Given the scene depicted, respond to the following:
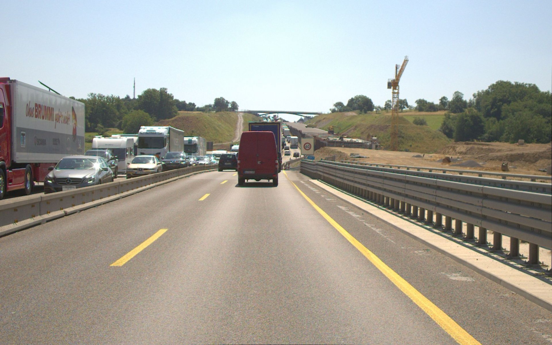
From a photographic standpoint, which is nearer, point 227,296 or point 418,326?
point 418,326

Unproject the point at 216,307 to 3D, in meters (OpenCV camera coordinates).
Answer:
(-0.59, 1.40, 10.06)

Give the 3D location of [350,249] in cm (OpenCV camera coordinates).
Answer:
(125, 132, 1622)

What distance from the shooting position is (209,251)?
15.8m

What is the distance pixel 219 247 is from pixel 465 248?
4.04m

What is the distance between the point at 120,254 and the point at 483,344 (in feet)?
26.3

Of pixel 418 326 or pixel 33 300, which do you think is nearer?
pixel 418 326

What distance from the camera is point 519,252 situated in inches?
559

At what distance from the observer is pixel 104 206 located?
27760 millimetres

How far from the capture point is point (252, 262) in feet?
47.0

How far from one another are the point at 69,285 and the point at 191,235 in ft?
23.8

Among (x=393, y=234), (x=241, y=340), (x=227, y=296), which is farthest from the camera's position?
(x=393, y=234)

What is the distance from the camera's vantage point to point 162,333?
8547 mm

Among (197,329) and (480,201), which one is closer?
(197,329)

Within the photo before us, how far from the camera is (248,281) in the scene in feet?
39.8

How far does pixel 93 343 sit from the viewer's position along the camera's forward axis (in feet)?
26.4

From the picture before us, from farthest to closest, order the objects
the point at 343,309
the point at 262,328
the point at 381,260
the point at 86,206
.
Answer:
the point at 86,206 > the point at 381,260 > the point at 343,309 > the point at 262,328

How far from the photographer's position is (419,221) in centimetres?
2198

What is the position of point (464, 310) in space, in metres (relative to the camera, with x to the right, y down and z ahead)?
(1.91, 1.42, 9.91)

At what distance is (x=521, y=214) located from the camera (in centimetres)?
1322

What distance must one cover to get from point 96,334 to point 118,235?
1015 cm

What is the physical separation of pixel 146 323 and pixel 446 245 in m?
8.54

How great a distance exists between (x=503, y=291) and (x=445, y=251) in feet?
15.0
